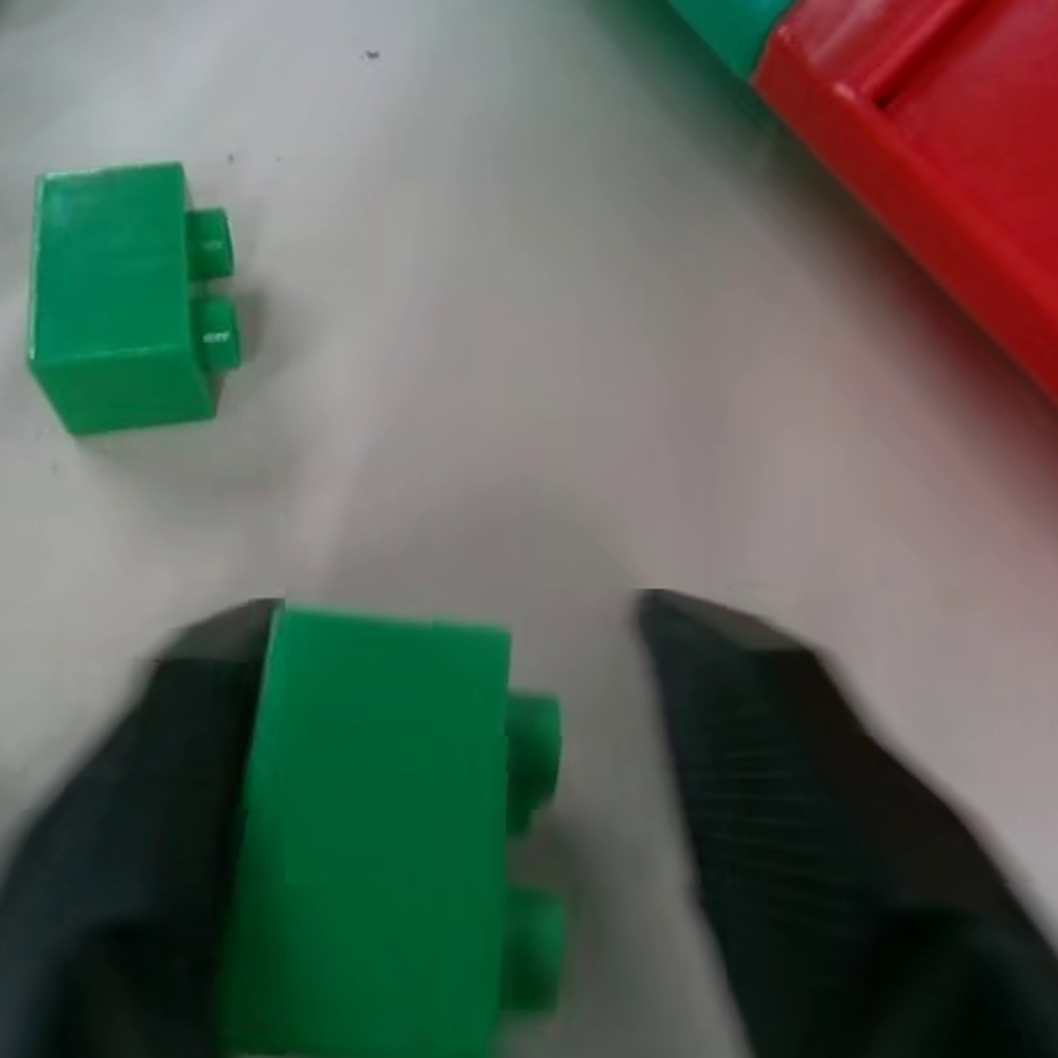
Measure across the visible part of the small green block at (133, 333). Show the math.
Real span ~ 3.2 cm
Edge pixels: (121, 169), (140, 426)
Apparent span = sqrt((140 - 121)**2 + (426 - 169)**2) = 258 px
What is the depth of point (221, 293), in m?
0.125
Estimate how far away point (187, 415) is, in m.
0.115
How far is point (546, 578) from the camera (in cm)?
10.8
